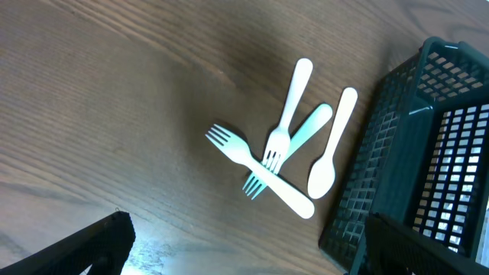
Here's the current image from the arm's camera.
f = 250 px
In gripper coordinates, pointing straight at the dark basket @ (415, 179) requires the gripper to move down.
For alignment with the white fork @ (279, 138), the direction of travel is right.
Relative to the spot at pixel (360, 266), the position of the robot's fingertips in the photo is higher.
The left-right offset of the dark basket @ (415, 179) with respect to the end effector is 9in right.
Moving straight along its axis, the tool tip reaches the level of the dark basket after 8in.
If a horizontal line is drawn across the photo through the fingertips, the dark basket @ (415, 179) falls above it.
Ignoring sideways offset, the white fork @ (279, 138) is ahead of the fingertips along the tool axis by 8in.
